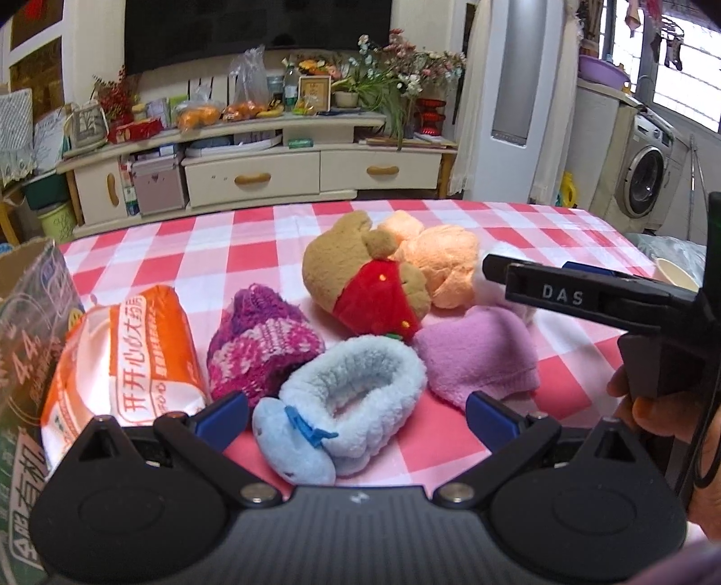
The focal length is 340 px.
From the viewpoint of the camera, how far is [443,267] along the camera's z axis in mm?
243

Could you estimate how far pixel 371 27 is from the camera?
987mm

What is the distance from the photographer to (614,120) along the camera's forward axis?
3.437ft

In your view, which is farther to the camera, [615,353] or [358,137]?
[358,137]

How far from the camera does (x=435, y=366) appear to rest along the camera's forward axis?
0.20 m

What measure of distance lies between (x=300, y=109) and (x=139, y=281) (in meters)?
1.07

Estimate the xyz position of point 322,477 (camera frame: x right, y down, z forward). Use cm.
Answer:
(-1.6, 7.1, 13.6)

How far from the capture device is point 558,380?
0.716 feet

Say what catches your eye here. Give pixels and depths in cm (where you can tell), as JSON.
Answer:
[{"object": "red-checked tablecloth", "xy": [253, 252], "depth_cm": 31.9}, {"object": "orange snack packet", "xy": [125, 355], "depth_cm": 12.4}, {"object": "light blue fleece slipper", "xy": [348, 400]}, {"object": "purple knit hat", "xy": [261, 342], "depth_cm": 15.5}, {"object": "printed bag", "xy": [27, 342]}, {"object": "orange plush", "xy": [441, 260], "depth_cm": 24.1}]

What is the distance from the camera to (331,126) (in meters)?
1.10

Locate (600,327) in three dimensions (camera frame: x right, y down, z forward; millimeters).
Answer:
(234, 10, 266)

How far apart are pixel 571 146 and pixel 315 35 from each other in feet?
4.45

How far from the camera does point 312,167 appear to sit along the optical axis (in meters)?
1.14

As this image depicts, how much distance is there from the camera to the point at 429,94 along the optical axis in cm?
124.0

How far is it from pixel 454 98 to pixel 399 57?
1.043 ft

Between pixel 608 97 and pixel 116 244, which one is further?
pixel 608 97

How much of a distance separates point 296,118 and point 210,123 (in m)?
0.31
